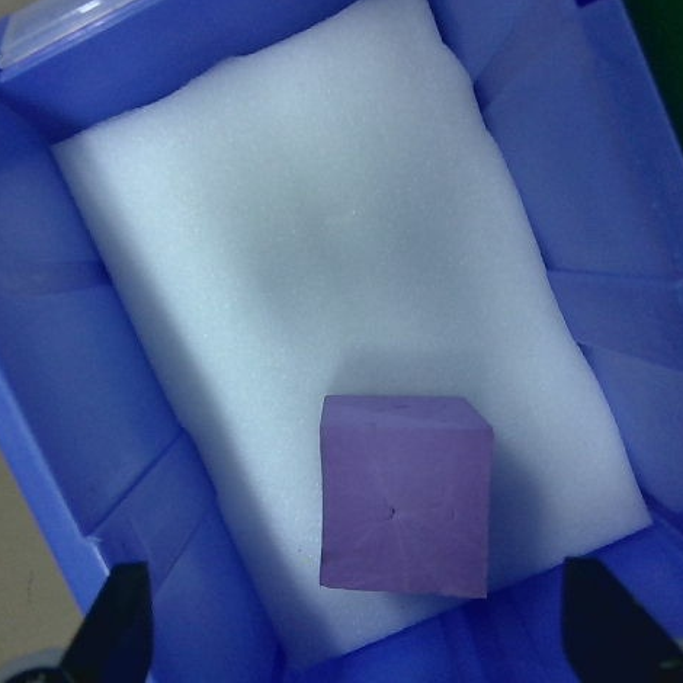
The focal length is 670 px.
Operator: Give me the width of the purple block at (406, 461), please.
Robot: 5.6cm.
